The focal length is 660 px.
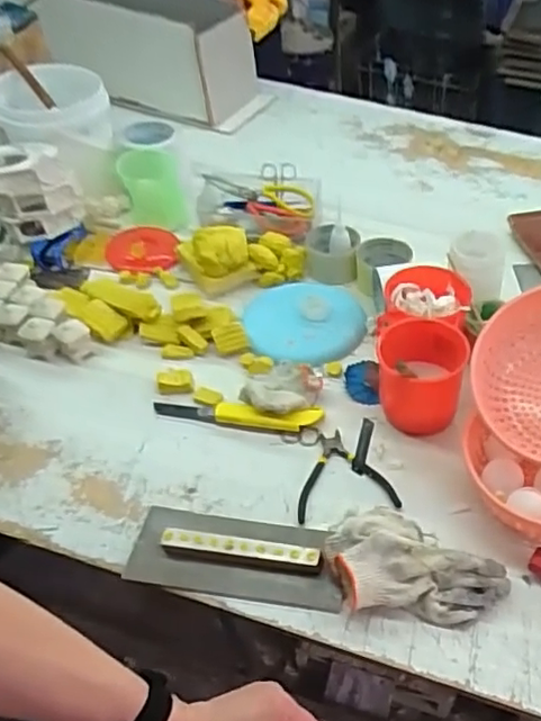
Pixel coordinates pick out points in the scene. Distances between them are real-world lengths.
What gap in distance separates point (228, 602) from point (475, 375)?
0.396 meters

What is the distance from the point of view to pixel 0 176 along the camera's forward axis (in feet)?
4.041

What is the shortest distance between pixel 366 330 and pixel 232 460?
309mm

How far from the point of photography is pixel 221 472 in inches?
34.40

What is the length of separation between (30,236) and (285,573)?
78.7cm

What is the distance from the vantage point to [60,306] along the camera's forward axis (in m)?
1.112

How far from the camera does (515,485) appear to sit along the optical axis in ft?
2.368

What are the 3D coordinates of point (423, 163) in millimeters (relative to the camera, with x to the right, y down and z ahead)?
(339, -392, 1455)

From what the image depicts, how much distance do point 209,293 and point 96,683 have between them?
2.565 feet

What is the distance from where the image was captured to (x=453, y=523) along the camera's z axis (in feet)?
2.488

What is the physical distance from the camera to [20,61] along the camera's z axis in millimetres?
1405

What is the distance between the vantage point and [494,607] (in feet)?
2.129

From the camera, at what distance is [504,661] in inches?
24.01

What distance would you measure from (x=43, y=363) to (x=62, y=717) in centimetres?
69.2

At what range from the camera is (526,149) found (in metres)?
1.435

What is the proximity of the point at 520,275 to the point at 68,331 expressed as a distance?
720 millimetres

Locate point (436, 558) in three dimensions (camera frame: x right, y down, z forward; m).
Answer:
(0.182, 0.218, 0.670)

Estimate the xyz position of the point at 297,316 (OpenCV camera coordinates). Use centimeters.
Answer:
(5.6, -5.4, 107.5)
